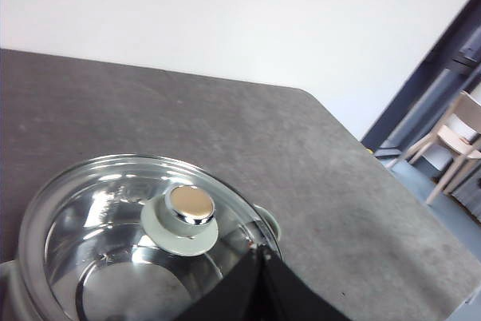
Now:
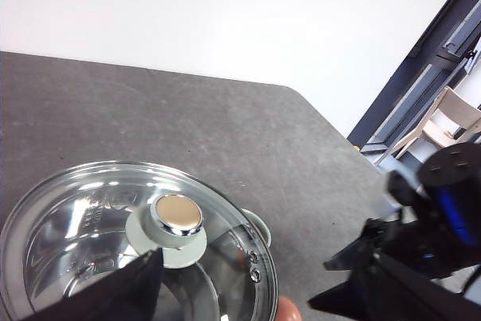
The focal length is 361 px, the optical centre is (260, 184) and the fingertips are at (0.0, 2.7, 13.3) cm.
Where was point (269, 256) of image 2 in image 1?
[279, 252]
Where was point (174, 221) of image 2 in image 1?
[187, 210]
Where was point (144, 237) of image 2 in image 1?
[159, 226]
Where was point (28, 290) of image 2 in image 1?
[47, 275]
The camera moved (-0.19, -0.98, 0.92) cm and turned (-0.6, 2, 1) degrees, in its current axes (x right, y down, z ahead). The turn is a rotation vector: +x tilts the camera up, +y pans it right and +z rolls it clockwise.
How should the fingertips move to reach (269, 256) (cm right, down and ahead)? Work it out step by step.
In image 1: (279, 252)
Lens distortion: small
With the camera's turn undone = (279, 252) rotated by (0.6, -2, -1) degrees = (268, 248)
Parallax in y = 248 − 256 = -8 px, too small to triangulate
Depth by eye ≈ 38.9 cm
Right of the camera = (x − centre x) × depth ÷ focal length = (269 − 260) × 38.9 ÷ 361 = 1.0 cm
Down from the camera = (y − centre y) × depth ÷ focal length = (256 − 184) × 38.9 ÷ 361 = 7.8 cm
Offset = (right, down, depth) − fingertips = (1.0, 7.8, 38.9) − (0.0, 2.7, 13.3) = (1.0, 5.1, 25.6) cm
Between the fingers? no
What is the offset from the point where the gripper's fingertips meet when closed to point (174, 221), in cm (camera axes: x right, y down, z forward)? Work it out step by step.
In image 1: (187, 210)
Lens distortion: small
With the camera's turn undone = (187, 210) rotated by (0.6, -2, -1) degrees = (174, 208)
Parallax in y = 208 − 221 = -13 px
Pixels from centre = 208 − 184 = 24 px
Depth = (focal length × move down − pixels from centre × move ahead) ÷ parallax = (361 × (-0.98) − 24 × 0.92) ÷ (-13) = (-353.78 − 22.08) ÷ (-13) = -375.86 ÷ (-13) = 28.9 cm
Right of the camera = (x − centre x) × depth ÷ focal length = (174 − 260) × 28.9 ÷ 361 = -6.9 cm
Down from the camera = (y − centre y) × depth ÷ focal length = (221 − 184) × 28.9 ÷ 361 = 3.0 cm
Offset = (right, down, depth) − fingertips = (-6.9, 3.0, 28.9) − (0.0, 2.7, 13.3) = (-6.9, 0.3, 15.6) cm
Between the fingers? no
